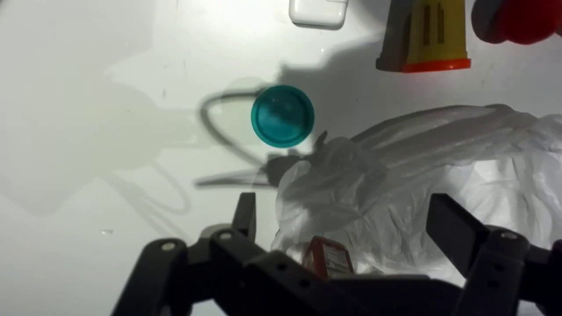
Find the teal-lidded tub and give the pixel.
(282, 116)
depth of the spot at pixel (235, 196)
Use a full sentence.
The spot at pixel (235, 196) lies at roughly 34.7 centimeters from the camera.
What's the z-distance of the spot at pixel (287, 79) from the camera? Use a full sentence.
The spot at pixel (287, 79) lies at roughly 30.1 centimeters from the camera.
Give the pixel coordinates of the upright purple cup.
I don't see an upright purple cup.
